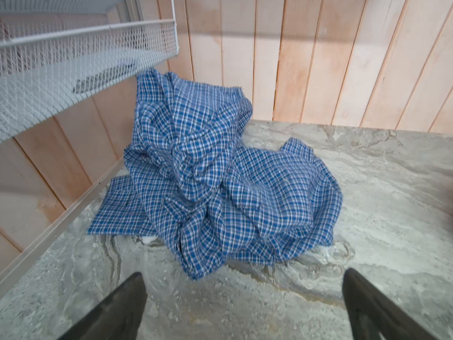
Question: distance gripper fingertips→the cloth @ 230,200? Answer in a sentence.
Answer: The distance separating the cloth @ 230,200 from the fingertips is 0.099 m.

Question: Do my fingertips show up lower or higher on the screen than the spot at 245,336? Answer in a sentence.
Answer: In the image, the fingertips appear higher than the spot at 245,336.

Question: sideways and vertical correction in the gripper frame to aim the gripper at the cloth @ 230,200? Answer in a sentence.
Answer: In the gripper's frame, pointing the fingers straight at the cloth @ 230,200 calls for a shift of 0.011 m to the left and 0.025 m down.

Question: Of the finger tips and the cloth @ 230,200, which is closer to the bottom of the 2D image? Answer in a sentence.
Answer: The finger tips are nearer the bottom of the 2D image than the cloth @ 230,200.

